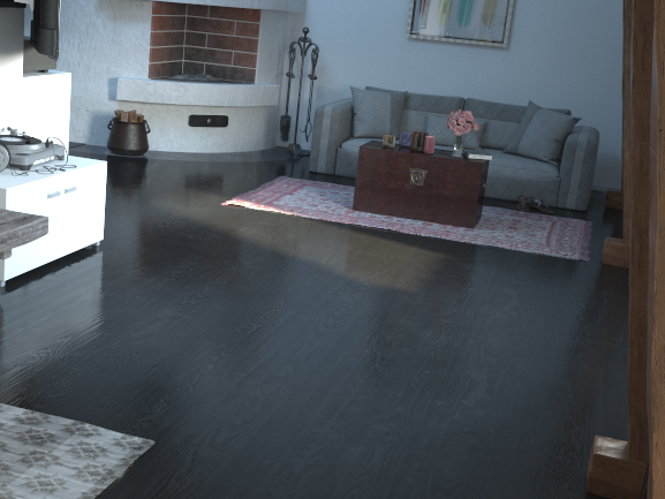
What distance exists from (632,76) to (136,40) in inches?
268

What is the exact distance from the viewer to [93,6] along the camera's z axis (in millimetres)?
9328

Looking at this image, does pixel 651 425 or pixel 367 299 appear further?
pixel 367 299

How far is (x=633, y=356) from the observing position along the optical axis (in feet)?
11.2

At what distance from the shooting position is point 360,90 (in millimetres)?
9385

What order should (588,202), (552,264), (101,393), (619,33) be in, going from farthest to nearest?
(619,33)
(588,202)
(552,264)
(101,393)

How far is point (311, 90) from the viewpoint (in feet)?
32.8

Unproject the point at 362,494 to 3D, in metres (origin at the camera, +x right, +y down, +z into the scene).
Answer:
(0.10, 0.80, 3.33)

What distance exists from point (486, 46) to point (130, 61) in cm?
337

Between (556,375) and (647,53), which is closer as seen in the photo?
(647,53)

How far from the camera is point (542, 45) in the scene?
9.76m

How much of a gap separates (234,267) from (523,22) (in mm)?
5082

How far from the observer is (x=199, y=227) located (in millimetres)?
6711

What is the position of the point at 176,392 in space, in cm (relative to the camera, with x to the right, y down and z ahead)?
(-61, 56, 397)

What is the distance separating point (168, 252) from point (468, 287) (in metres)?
1.76

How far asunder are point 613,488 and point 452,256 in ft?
10.7

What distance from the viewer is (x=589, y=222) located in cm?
825

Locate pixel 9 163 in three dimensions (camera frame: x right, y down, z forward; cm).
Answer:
(-170, -46, 527)

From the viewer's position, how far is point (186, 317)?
16.0ft

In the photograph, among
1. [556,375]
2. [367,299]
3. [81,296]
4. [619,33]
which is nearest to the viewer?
[556,375]

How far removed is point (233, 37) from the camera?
992 centimetres

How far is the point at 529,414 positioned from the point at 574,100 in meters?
6.15

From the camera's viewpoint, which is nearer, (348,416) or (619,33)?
(348,416)
